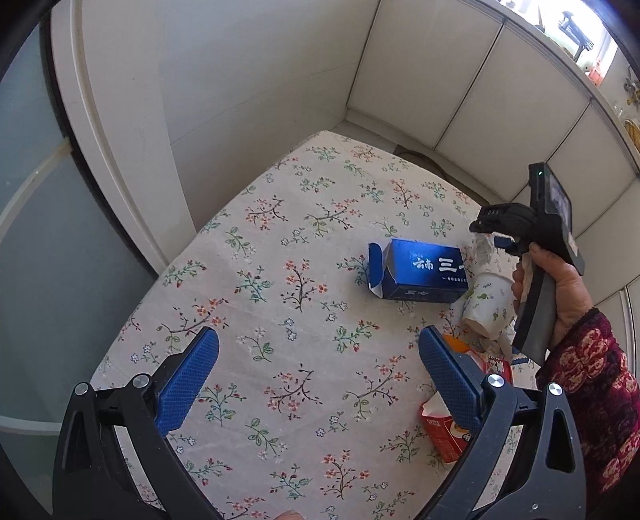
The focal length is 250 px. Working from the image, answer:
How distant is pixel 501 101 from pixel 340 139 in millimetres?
674

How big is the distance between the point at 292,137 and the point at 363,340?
604 mm

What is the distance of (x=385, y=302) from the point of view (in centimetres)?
28.0

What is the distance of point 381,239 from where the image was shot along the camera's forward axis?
315 millimetres

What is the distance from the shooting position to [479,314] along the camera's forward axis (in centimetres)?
25.2

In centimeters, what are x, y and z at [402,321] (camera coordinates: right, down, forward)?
(9.6, 7.0, 27.2)

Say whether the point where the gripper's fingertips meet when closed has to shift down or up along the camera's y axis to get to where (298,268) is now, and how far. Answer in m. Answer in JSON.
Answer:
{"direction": "up", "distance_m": 0.027}

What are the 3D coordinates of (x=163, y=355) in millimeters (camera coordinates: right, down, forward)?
(-158, 95, 200)

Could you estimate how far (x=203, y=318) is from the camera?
0.23 meters

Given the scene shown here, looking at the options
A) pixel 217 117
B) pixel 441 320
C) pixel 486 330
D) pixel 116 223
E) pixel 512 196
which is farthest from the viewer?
pixel 512 196

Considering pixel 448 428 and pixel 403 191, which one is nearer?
pixel 448 428

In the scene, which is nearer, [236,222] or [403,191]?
[236,222]

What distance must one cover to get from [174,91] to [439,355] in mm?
393

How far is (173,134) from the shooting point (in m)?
0.28

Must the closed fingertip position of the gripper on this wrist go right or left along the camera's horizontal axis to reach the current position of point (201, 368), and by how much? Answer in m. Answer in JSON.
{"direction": "left", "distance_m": 0.049}

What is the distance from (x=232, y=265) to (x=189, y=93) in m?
0.27

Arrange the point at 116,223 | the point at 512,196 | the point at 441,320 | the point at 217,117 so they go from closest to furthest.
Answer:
the point at 116,223 < the point at 441,320 < the point at 217,117 < the point at 512,196

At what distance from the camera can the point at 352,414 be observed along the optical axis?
21.1cm

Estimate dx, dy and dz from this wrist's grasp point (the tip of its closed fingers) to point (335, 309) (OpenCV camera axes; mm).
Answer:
(16, 17, 133)

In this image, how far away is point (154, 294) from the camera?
22.6 centimetres

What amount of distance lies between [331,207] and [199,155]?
0.835 ft

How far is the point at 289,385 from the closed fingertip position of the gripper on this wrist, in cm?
12.3

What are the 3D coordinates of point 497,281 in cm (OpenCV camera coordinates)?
(23.6, 2.6, 26.7)

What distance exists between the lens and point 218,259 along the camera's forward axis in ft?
0.86

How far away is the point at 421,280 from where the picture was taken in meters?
0.26

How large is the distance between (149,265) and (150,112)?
0.568ft
